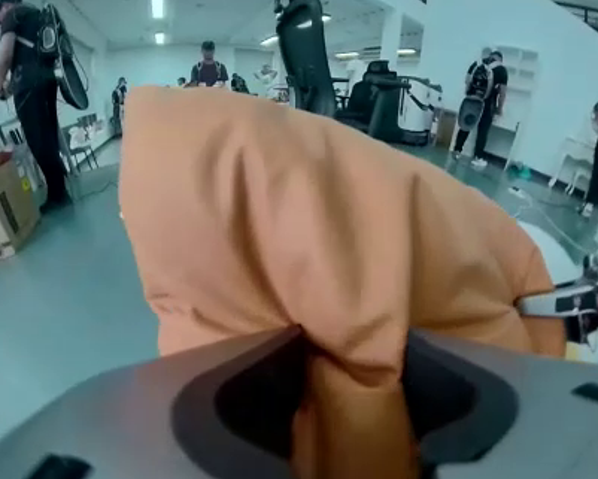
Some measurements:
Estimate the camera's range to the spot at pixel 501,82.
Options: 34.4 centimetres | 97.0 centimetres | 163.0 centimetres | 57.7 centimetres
163.0 centimetres
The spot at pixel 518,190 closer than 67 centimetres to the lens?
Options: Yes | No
No
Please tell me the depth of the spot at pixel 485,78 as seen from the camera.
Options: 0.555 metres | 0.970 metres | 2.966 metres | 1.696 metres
1.696 metres
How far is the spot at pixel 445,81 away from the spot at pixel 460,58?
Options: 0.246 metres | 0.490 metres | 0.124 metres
0.490 metres
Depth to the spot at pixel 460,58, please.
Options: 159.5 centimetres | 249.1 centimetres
249.1 centimetres
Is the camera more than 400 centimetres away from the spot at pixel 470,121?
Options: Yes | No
No
